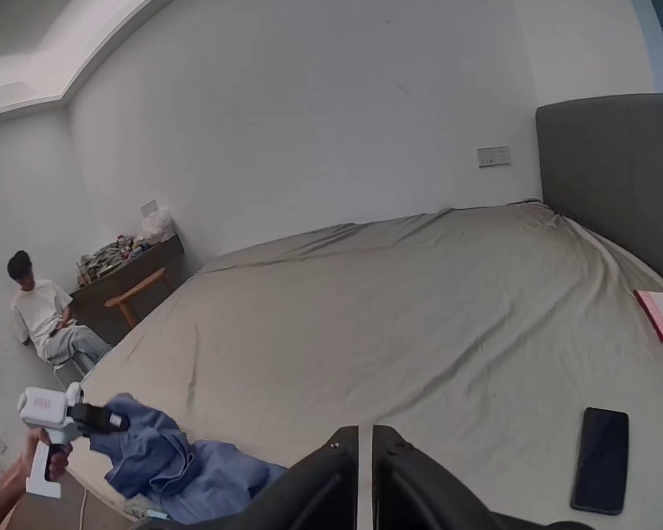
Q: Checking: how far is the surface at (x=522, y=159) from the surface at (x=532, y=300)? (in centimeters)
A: approximately 104.5 centimeters
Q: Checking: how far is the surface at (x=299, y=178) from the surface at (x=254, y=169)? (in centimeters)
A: approximately 27.8 centimeters
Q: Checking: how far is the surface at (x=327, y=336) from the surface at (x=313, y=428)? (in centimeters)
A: approximately 25.8 centimeters
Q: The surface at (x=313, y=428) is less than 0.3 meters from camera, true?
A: no
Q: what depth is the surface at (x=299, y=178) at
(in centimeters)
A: approximately 152.8 centimeters
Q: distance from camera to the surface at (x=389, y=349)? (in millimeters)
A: approximately 546 millimeters
